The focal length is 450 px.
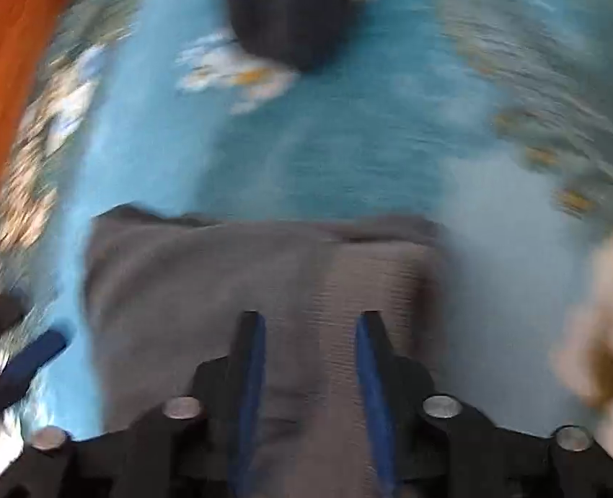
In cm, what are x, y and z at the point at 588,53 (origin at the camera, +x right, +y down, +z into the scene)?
(15.1, -10.0, 18.3)

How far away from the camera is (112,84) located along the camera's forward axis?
57.0 cm

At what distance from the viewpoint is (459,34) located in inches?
9.32

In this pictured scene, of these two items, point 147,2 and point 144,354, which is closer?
point 144,354

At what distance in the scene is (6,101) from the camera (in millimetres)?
842

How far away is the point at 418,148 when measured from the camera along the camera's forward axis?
0.801 feet

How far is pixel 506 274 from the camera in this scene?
199mm

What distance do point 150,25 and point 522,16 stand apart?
51.2 centimetres

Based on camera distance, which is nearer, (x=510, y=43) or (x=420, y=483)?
(x=420, y=483)

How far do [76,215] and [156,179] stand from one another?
0.203 m

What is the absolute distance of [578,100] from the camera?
18.6cm

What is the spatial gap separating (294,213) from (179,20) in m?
0.352

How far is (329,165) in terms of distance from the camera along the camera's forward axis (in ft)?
0.931

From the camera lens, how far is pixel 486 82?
0.726ft

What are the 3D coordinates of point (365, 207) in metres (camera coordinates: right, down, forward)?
(0.035, -0.025, 0.260)

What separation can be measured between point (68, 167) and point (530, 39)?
25.13 inches

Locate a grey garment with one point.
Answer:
(236, 278)

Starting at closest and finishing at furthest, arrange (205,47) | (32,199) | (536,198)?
(536,198), (205,47), (32,199)
